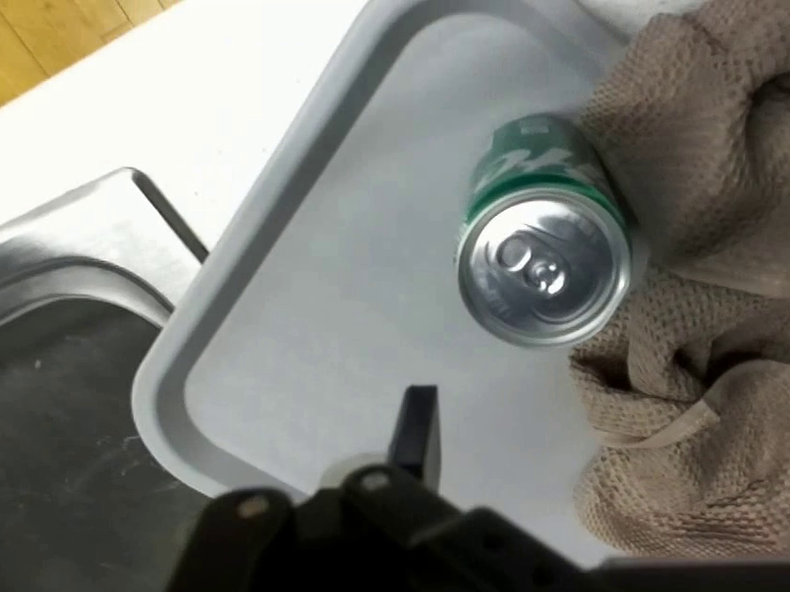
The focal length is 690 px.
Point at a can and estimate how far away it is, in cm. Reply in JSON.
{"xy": [546, 243], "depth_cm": 20.8}
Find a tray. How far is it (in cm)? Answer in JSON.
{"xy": [323, 321], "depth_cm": 33.8}
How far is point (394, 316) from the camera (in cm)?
33.6
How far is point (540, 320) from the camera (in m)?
0.219
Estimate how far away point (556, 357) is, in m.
0.347
